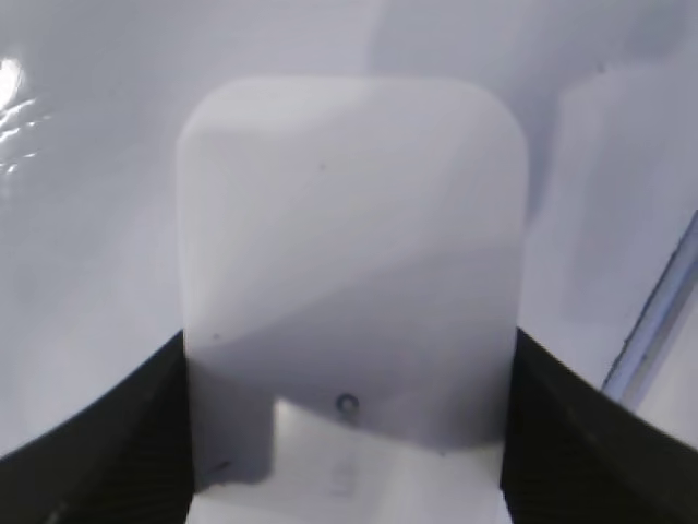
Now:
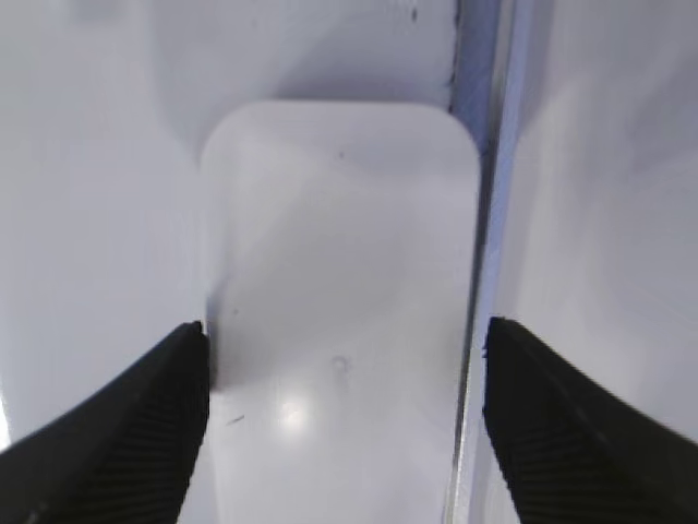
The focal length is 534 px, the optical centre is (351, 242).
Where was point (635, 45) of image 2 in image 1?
out of view
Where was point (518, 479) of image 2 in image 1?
on the gripper
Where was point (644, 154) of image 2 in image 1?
out of view
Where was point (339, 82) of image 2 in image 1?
[647, 155]
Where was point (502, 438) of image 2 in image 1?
on the gripper
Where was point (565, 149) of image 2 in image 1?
out of view
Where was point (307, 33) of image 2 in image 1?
[643, 121]
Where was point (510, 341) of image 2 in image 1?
on the gripper
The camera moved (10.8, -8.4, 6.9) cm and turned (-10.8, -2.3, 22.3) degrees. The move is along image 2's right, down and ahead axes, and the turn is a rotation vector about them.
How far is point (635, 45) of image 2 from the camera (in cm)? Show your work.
Same point in image 1: out of view, so can't triangulate
Depth ~ 15.1 cm
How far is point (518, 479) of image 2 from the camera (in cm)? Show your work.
Same point in image 1: it moves with the camera, so can't triangulate
Depth ~ 10.1 cm
